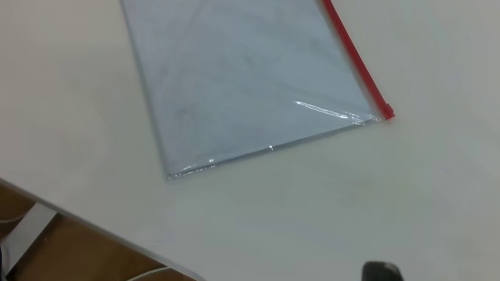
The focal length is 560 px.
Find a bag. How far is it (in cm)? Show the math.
Location: (243, 52)
Edges: (139, 71), (339, 17)
Apparent size = √((339 − 139)² + (71 − 17)²) = 207 px
True size ≈ 23.1 cm
Depth = focal length × true size / apparent size = 560 × 23.1 / 207 = 62.5 cm
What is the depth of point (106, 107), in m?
0.57
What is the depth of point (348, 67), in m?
0.60
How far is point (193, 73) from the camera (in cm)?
59.4
